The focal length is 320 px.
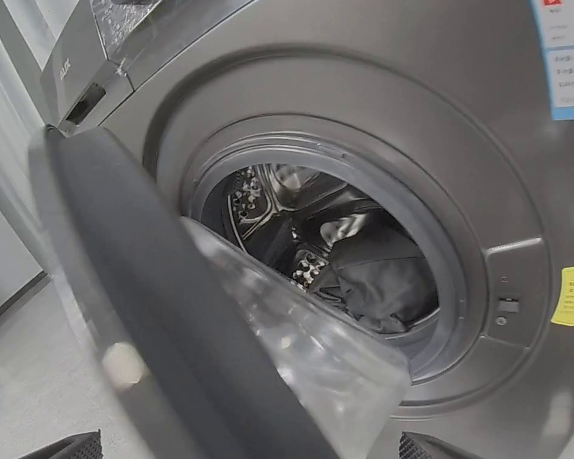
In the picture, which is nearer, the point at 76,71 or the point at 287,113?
the point at 287,113

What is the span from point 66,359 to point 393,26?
1.787 m

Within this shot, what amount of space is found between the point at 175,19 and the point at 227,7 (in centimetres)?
5.0

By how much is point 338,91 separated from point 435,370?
0.930 ft

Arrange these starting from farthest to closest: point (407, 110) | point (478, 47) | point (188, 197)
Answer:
1. point (188, 197)
2. point (407, 110)
3. point (478, 47)

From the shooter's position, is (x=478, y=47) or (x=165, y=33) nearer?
(x=478, y=47)

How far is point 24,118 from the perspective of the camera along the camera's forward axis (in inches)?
43.47

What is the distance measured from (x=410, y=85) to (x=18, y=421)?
179.0 centimetres

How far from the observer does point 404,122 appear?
0.198 m

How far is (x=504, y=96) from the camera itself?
0.502ft

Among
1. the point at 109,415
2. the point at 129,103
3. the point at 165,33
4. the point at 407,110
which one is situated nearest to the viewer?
the point at 407,110

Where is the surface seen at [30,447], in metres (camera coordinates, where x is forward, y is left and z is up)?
(0.799, 0.995, -0.835)

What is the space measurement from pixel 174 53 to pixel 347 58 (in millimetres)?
142

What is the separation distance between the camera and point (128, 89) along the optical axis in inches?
11.23

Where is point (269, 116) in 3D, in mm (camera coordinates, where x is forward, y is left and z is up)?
(247, 12, 90)

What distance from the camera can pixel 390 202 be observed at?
0.229 metres

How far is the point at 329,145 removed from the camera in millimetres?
233

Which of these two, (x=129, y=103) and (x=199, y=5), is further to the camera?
(x=129, y=103)

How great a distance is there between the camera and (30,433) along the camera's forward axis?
0.876m

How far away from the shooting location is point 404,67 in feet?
0.572

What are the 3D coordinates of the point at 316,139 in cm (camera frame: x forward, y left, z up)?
(23.6, -2.2, 6.7)

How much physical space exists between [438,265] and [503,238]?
53 mm

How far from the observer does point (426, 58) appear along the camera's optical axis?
16.4cm
